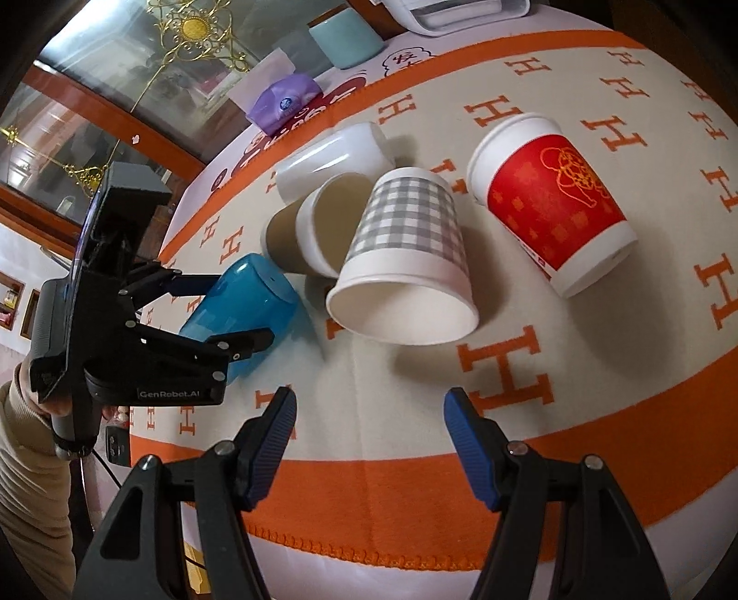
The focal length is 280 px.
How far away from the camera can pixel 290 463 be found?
185mm

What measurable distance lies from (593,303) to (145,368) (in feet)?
0.783

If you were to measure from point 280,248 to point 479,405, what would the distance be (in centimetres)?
15.3

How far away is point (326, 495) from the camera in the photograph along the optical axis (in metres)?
0.163

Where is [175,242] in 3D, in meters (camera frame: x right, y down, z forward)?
(-0.439, -0.171, 0.511)

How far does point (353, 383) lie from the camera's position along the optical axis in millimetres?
179

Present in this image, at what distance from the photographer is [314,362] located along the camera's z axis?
20.0 centimetres

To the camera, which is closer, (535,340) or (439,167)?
(535,340)

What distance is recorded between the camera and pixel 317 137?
31.5cm

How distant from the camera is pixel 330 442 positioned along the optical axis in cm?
17.4

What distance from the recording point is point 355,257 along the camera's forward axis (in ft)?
0.397

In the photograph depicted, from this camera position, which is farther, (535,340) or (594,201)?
(535,340)

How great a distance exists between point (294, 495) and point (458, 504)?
0.120 metres

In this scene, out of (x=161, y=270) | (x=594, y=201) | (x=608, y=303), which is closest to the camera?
(x=594, y=201)

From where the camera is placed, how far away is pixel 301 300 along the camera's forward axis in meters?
0.226

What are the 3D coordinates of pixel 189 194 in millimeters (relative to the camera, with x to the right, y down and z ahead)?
(-509, -349, 621)

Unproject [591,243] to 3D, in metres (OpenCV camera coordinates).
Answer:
(0.087, -0.029, 0.083)

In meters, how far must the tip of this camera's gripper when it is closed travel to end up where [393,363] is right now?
0.043

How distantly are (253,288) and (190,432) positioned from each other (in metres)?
0.221

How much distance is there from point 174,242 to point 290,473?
1.949ft

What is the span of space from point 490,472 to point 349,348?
0.434ft

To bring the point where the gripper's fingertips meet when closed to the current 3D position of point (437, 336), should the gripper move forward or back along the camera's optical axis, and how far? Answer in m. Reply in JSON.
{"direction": "forward", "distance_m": 0.025}

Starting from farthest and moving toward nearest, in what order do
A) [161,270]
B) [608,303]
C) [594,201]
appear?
[161,270] → [608,303] → [594,201]

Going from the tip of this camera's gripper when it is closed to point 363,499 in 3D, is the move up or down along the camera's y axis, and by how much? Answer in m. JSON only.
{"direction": "down", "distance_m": 0.076}

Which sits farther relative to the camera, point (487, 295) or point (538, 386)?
point (487, 295)

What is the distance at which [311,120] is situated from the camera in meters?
0.348

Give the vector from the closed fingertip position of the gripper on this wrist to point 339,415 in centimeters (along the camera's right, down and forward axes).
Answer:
(-2.1, 2.7, 4.8)
